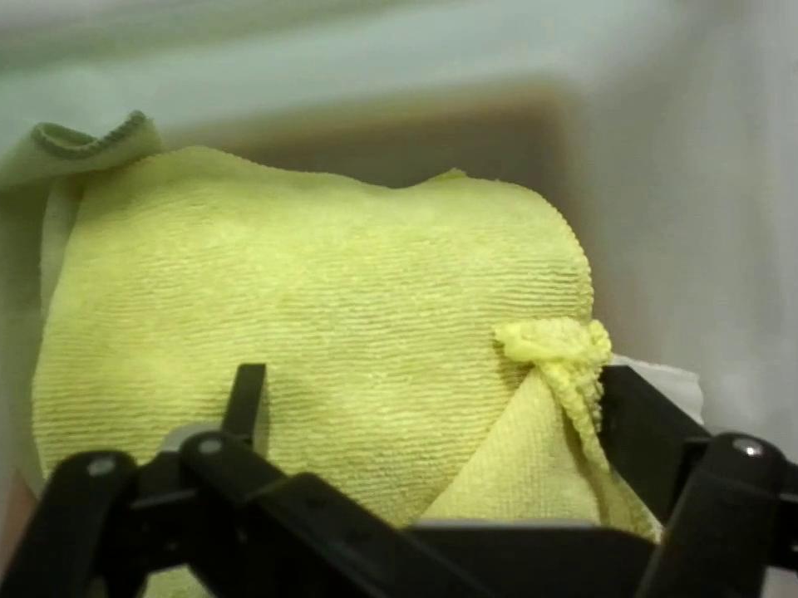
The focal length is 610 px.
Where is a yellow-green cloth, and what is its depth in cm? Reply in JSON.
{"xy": [401, 296], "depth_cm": 16.8}
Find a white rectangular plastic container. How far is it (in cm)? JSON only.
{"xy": [642, 105], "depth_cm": 19.7}
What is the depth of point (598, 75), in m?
0.218
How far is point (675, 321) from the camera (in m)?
0.196
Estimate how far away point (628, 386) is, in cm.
14.4
